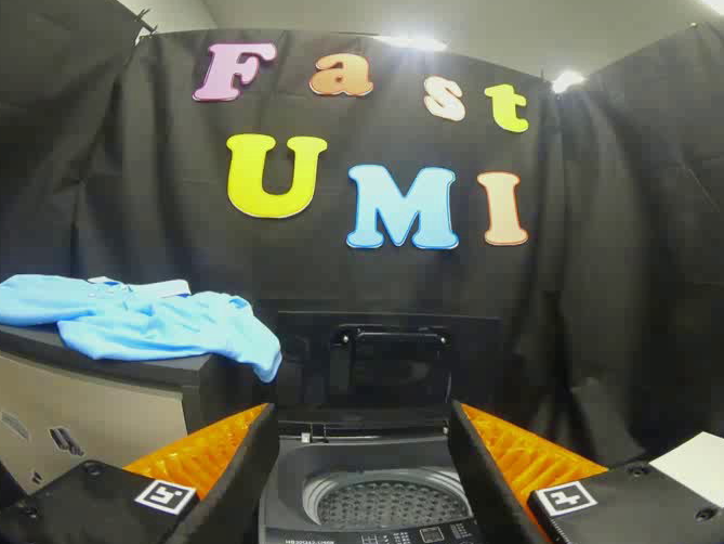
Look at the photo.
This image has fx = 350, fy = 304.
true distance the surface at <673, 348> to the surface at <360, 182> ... 110.0 cm
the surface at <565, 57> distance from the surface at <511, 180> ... 202.4 cm
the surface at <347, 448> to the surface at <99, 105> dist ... 129.1 cm
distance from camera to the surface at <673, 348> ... 68.2 cm
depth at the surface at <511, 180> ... 112.7 cm
